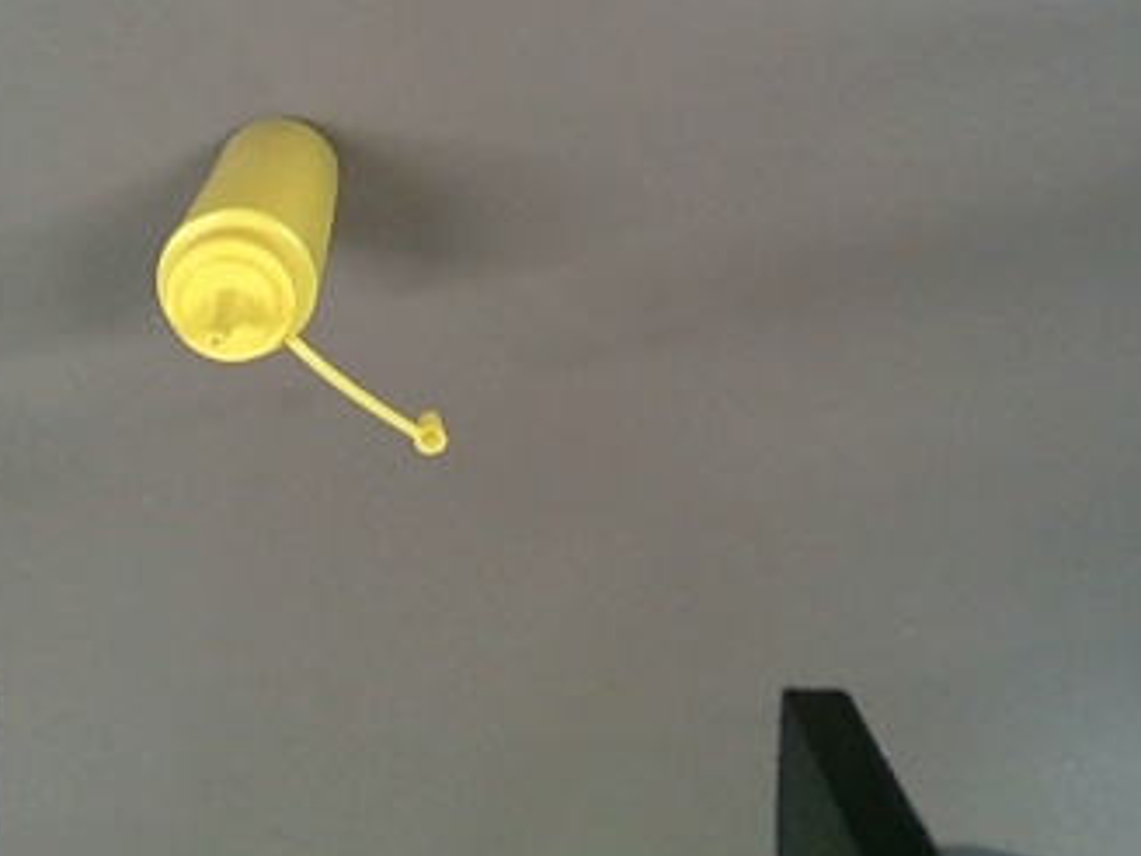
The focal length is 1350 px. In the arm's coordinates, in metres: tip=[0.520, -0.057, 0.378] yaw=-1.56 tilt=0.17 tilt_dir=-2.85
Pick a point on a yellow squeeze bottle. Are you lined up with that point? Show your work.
Yellow squeeze bottle: pixel (241, 266)
Spot straight below the gripper: (400, 116)
Error right in the picture: about -0.045 m
Error up in the picture: about -0.013 m
Picture right, in the arm's axes = (cos(yaw), sin(yaw)) = (cos(-1.56), sin(-1.56)) = (0.011, -1.000)
Picture up, in the arm's axes = (-sin(yaw), cos(yaw)) = (1.000, 0.011)
Move = error right * picture right + error up * picture up = -0.045 * (0.011, -1.000) + (-0.013) * (1.000, 0.011) = (-0.013, 0.045) m
Target = tip + move = (0.520, -0.057) + (-0.013, 0.045) = (0.507, -0.012) m
Length of the move = sqrt((-0.013)^2 + 0.045^2) = 0.047 m
Lined up (within 0.02 m)? 0.047 >= 0.02, so no
